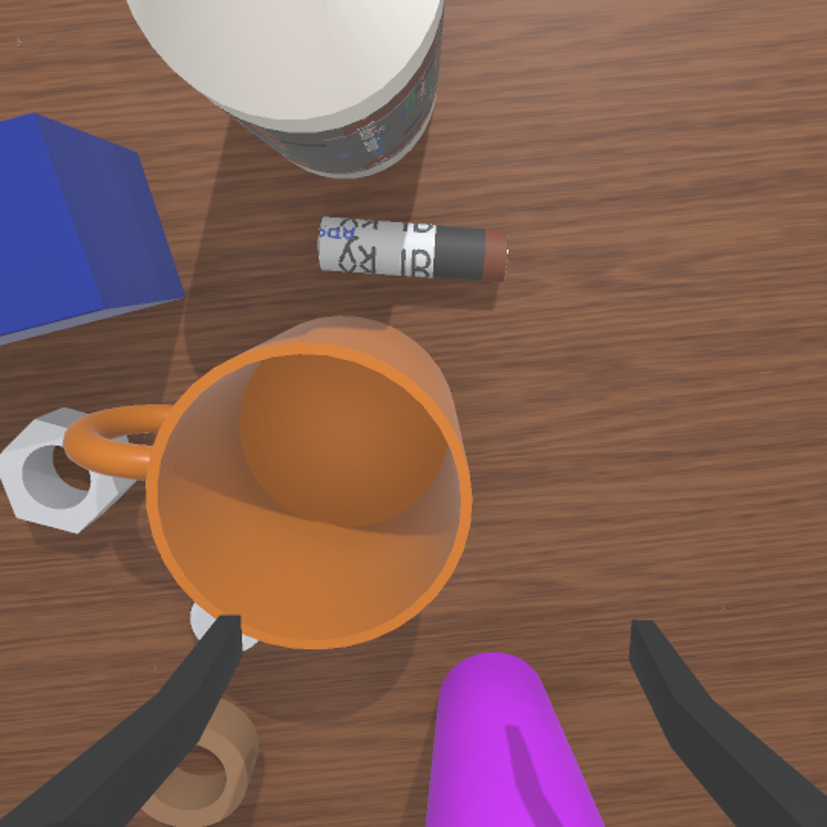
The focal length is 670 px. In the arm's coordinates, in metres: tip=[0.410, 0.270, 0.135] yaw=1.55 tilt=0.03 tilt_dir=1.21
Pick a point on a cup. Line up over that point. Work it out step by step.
Cup: pixel (503, 752)
Where the gripper would land: (429, 455)
Gap right in the picture ≈ 0.025 m
Gap up in the picture ≈ -0.083 m
Picture right, in the arm's axes = (cos(yaw), sin(yaw)) = (cos(1.55), sin(1.55)) = (0.021, 1.000)
Picture up, in the arm's axes = (-sin(yaw), cos(yaw)) = (-1.000, 0.021)
Move = gap right × picture right + gap up × picture up = 0.025 × (0.021, 1.000) + (-0.083) × (-1.000, 0.021) = (0.084, 0.023) m
Goal = tip + move = (0.410, 0.270) + (0.084, 0.023) = (0.494, 0.293) m
Length of the move = √(0.084² + 0.023²) = 0.087 m
Lined up before moving (within 0.02 m)? 0.087 ≥ 0.02, so no
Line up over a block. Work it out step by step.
Block: pixel (19, 238)
Where the gripper would land: (429, 455)
Gap right in the picture ≈ -0.112 m
Gap up in the picture ≈ 0.078 m
Picture right, in the arm's axes = (cos(yaw), sin(yaw)) = (cos(1.55), sin(1.55)) = (0.021, 1.000)
Picture up, in the arm's axes = (-sin(yaw), cos(yaw)) = (-1.000, 0.021)
Move = gap right × picture right + gap up × picture up = -0.112 × (0.021, 1.000) + 0.078 × (-1.000, 0.021) = (-0.080, -0.110) m
Goal = tip + move = (0.410, 0.270) + (-0.080, -0.110) = (0.330, 0.160) m
Length of the move = √((-0.080)² + (-0.110)²) = 0.136 m
Lined up before moving (within 0.02 m)? 0.136 ≥ 0.02, so no
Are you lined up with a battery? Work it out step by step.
Battery: pixel (412, 250)
Where the gripper would land: (429, 455)
Gap right in the picture ≈ -0.007 m
Gap up in the picture ≈ 0.077 m
Picture right, in the arm's axes = (cos(yaw), sin(yaw)) = (cos(1.55), sin(1.55)) = (0.021, 1.000)
Picture up, in the arm's axes = (-sin(yaw), cos(yaw)) = (-1.000, 0.021)
Move = gap right × picture right + gap up × picture up = -0.007 × (0.021, 1.000) + 0.077 × (-1.000, 0.021) = (-0.077, -0.005) m
Goal = tip + move = (0.410, 0.270) + (-0.077, -0.005) = (0.333, 0.265) m
Length of the move = √((-0.077)² + (-0.005)²) = 0.077 m
Lined up (within 0.02 m)? 0.077 ≥ 0.02, so no
